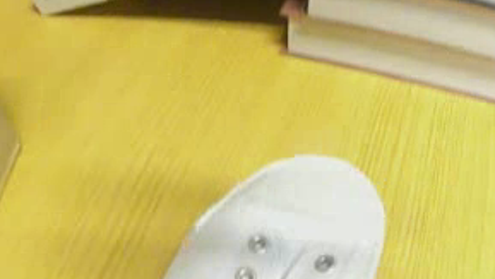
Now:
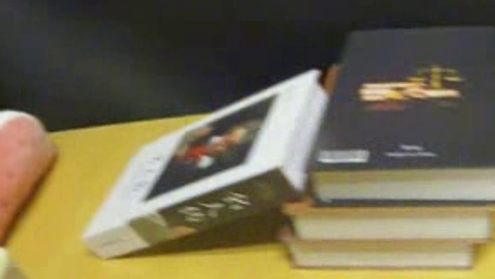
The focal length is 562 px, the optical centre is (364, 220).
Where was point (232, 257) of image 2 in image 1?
[207, 31]
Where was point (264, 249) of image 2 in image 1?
[252, 28]
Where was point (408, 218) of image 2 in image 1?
[453, 20]
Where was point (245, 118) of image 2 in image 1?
out of view
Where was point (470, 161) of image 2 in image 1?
out of view
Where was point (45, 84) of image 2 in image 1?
out of view
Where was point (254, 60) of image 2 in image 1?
out of view
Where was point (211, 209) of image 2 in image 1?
out of view
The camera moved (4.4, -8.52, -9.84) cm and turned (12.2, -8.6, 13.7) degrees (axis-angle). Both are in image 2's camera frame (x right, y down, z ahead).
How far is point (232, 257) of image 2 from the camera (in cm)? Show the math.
Same point in image 1: (207, 31)
Lens distortion: too large to triangulate
Estimated depth ≈ 52.4 cm
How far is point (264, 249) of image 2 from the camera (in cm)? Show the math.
Same point in image 1: (252, 28)
Lens distortion: too large to triangulate
Estimated depth ≈ 52.9 cm
